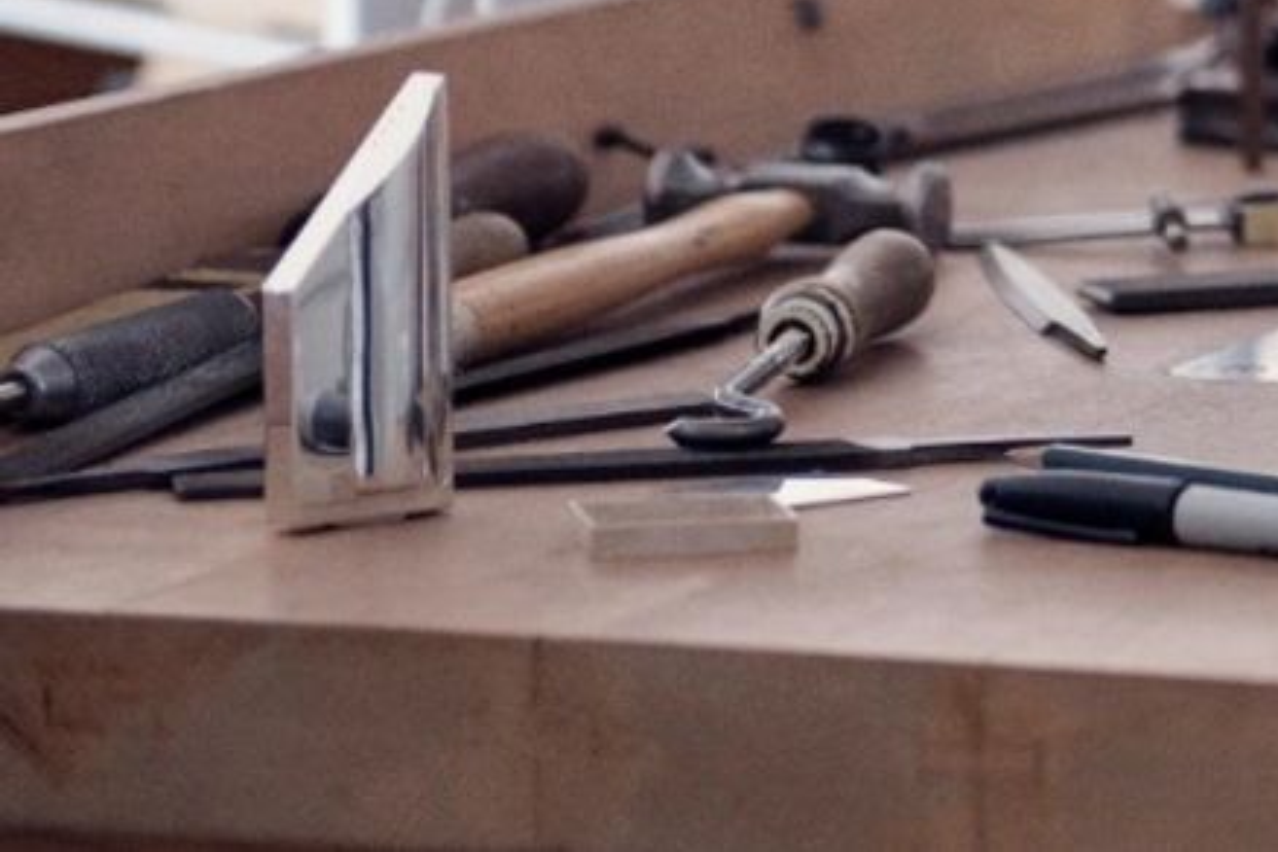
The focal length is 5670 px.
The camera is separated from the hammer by 5 feet.
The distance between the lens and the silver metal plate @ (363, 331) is 4 feet.
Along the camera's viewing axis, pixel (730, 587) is 4 feet out.
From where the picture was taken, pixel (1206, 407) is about 5 feet away.
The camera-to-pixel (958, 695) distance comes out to 4 feet.
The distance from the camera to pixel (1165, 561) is 4 feet.
